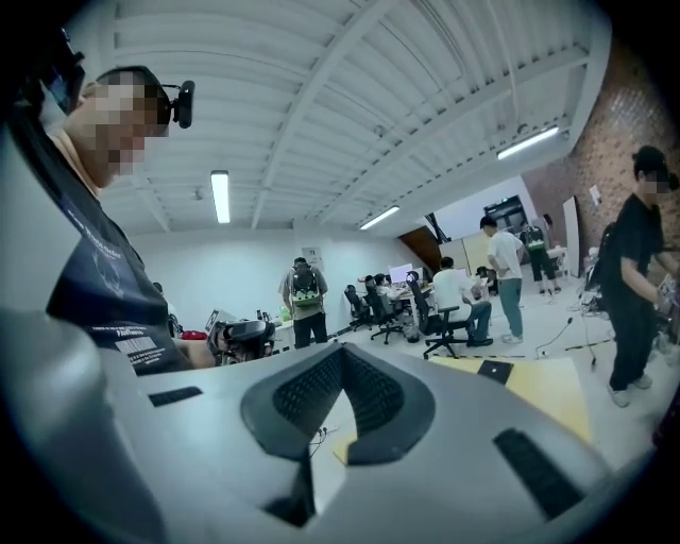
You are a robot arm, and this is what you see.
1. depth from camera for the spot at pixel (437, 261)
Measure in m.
6.10 metres
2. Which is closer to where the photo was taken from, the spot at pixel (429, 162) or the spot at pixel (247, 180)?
The spot at pixel (247, 180)
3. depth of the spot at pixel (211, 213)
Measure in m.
2.43 metres
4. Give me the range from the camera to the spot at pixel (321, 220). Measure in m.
3.68 metres
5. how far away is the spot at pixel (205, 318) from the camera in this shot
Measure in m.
2.25 metres
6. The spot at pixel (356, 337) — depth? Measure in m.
3.17 metres
